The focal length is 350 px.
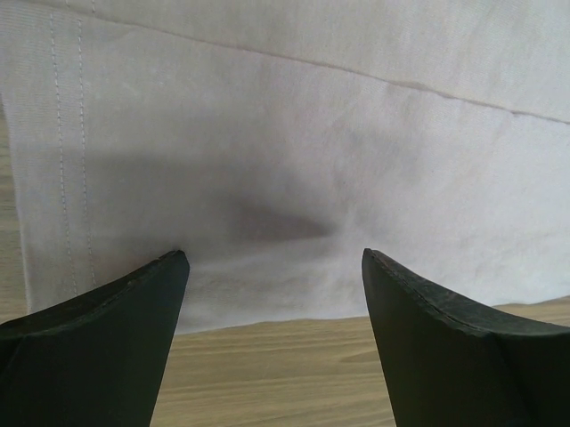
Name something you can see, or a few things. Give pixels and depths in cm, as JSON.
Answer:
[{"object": "tan t-shirt", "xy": [294, 133], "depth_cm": 14.1}]

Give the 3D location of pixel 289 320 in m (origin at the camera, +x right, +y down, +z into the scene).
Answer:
(0.001, 0.055, 0.186)

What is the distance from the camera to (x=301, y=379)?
0.693ft

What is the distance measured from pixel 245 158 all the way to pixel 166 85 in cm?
3.9

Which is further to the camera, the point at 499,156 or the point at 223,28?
the point at 499,156

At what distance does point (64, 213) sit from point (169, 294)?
50 mm

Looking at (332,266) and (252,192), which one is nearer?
(252,192)

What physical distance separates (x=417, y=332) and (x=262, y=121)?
0.302 feet

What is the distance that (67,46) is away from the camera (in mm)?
109

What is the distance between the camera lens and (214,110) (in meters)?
0.129

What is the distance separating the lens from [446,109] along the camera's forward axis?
0.154m

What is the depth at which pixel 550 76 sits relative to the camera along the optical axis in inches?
6.31

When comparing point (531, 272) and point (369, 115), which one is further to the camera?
point (531, 272)

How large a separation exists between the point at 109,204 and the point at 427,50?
0.140 metres

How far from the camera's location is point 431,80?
146 mm

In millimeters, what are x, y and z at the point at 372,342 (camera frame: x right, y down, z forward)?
(52, 76, 213)

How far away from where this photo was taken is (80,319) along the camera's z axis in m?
0.077

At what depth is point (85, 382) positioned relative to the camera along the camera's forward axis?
3.03 inches
